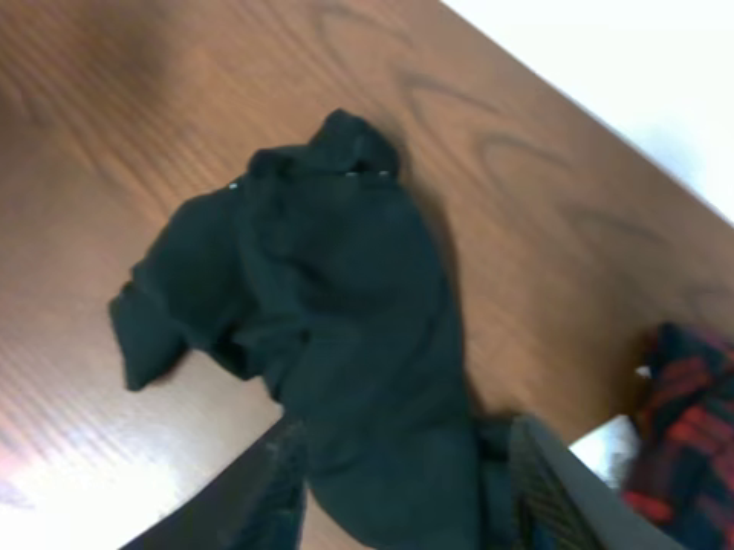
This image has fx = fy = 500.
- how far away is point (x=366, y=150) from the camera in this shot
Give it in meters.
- ~0.371 meters.
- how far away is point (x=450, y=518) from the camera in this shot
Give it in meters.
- ~0.342 meters.
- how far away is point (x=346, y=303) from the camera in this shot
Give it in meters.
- ~0.357 meters.
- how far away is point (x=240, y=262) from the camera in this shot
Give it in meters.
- ~0.363 meters.
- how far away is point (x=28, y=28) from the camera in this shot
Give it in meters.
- ~0.448 meters.
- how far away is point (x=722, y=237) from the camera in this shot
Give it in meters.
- ~0.451 meters.
